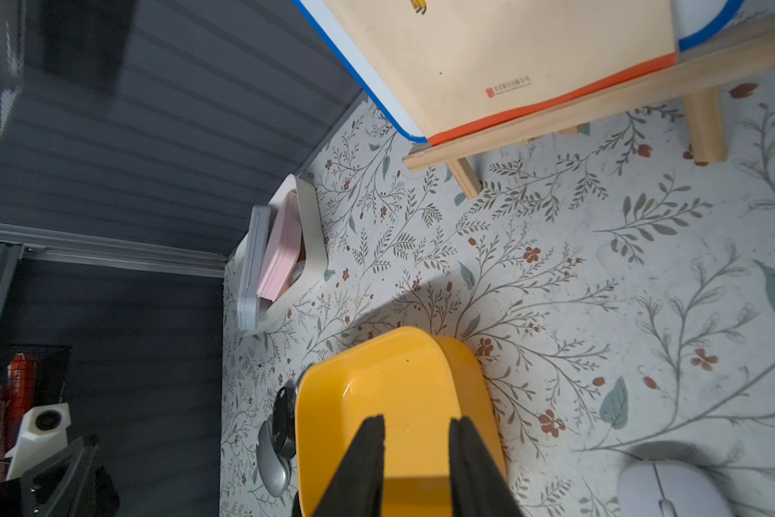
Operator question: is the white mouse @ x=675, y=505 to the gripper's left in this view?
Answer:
Nope
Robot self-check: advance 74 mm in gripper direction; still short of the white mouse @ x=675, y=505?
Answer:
Nope
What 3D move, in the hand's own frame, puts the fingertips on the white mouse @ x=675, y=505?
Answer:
Right by 148 mm; down by 118 mm; forward by 43 mm
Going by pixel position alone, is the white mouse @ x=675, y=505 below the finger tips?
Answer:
Yep
